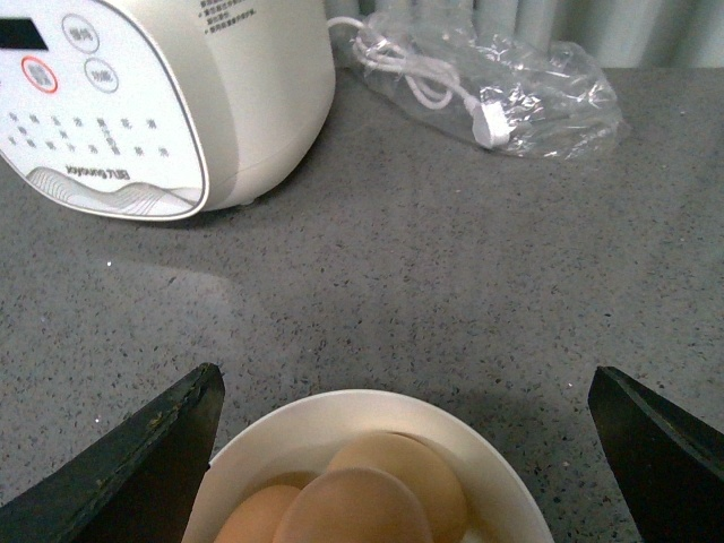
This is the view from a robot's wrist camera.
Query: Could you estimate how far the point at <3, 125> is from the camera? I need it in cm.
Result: around 25.9 cm
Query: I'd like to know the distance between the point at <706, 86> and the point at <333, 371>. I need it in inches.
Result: around 16.5 in
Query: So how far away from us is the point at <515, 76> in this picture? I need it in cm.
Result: around 32.7 cm
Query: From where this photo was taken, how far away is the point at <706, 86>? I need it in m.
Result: around 0.394 m
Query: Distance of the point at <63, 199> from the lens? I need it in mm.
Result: around 296 mm
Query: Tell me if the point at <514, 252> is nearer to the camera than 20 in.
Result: yes
